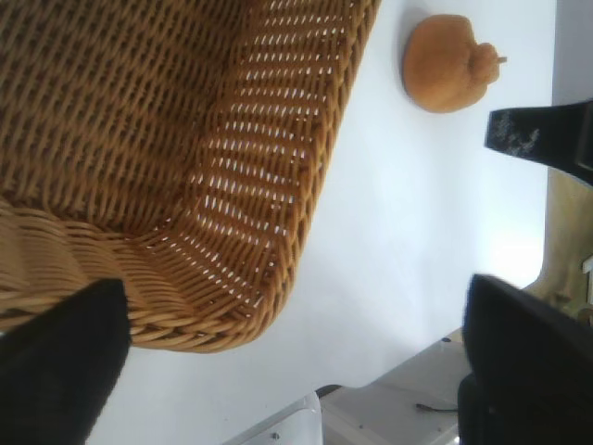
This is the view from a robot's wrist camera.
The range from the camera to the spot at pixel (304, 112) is 9.7 inches.
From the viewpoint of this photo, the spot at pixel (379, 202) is 16.8 inches away.
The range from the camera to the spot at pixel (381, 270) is 17.3 inches.
